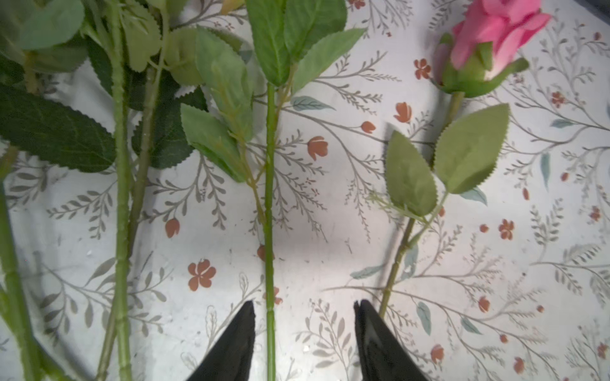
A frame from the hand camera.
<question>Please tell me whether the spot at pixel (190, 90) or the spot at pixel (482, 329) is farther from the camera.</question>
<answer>the spot at pixel (482, 329)</answer>
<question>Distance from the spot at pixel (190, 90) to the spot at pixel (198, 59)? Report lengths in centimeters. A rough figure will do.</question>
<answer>about 2 centimetres</answer>
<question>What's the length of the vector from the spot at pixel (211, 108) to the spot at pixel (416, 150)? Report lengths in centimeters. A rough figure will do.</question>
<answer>about 14 centimetres</answer>
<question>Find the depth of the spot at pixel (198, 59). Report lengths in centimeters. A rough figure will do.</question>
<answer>about 12 centimetres</answer>
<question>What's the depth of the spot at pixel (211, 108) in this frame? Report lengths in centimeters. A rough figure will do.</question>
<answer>about 14 centimetres</answer>
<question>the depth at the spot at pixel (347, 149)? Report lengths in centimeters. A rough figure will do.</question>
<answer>about 15 centimetres</answer>
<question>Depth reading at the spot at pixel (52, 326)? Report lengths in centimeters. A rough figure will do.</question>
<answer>about 11 centimetres</answer>
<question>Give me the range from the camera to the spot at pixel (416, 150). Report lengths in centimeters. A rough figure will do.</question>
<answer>about 15 centimetres</answer>
